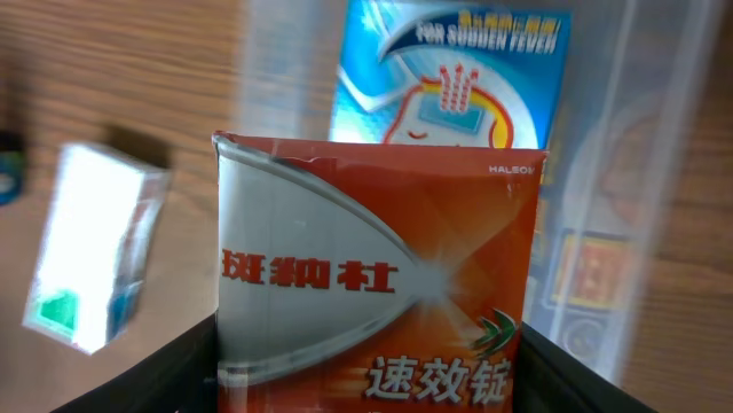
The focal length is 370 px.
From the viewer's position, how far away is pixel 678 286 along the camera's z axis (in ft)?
0.668

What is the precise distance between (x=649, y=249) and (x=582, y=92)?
3.71 inches

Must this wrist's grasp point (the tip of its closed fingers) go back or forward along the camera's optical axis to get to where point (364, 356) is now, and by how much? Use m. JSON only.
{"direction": "back", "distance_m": 0.022}

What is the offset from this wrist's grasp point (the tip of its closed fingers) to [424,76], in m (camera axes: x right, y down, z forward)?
(0.029, -0.096, 0.081)

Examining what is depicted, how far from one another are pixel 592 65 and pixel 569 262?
107mm

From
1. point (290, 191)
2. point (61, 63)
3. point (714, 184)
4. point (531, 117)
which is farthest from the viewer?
point (61, 63)

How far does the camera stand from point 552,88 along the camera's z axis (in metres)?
0.170

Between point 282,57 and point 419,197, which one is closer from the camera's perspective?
point 419,197

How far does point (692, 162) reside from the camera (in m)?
0.193

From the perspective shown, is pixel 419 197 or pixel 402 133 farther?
pixel 402 133

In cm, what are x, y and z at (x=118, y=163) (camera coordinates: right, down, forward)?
(-14.3, -2.4, 21.5)

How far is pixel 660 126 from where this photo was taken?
0.634 ft

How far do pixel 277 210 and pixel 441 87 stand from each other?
0.430ft

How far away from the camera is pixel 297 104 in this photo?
0.218 meters

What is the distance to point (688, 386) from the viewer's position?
0.690ft

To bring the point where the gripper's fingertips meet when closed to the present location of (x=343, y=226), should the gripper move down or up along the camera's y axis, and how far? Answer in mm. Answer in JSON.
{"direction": "up", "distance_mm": 31}

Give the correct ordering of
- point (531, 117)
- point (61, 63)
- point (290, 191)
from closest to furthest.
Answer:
point (290, 191) < point (531, 117) < point (61, 63)

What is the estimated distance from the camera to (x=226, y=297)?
0.239 feet

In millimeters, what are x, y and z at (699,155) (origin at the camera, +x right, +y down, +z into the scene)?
(176, -26, 193)

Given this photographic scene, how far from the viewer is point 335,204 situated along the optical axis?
0.069 m

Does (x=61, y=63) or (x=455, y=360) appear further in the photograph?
(x=61, y=63)

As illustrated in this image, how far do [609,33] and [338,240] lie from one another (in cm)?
20.3

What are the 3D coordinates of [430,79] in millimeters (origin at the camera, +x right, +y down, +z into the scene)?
(32, -59, 176)

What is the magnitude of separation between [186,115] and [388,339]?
0.689 feet

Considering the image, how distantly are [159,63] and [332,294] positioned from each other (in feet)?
0.725

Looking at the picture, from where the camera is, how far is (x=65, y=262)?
0.222 m

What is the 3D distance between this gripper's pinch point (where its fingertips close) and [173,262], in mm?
196
